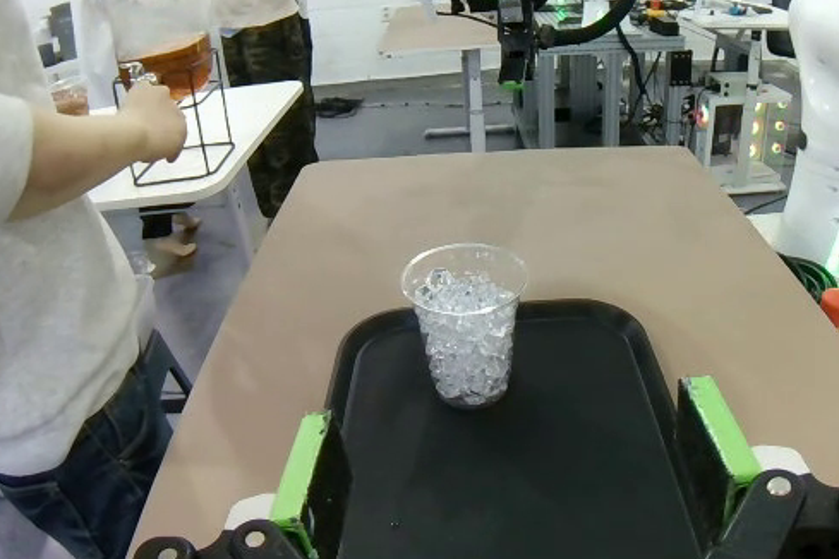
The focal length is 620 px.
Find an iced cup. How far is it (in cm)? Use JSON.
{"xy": [462, 288], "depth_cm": 45.3}
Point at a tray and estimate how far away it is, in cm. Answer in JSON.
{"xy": [536, 499], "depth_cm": 39.3}
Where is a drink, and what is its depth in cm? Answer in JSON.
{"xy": [181, 62], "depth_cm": 77.5}
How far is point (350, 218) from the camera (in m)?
0.744
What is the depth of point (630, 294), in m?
0.604
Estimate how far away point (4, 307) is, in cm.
37.8
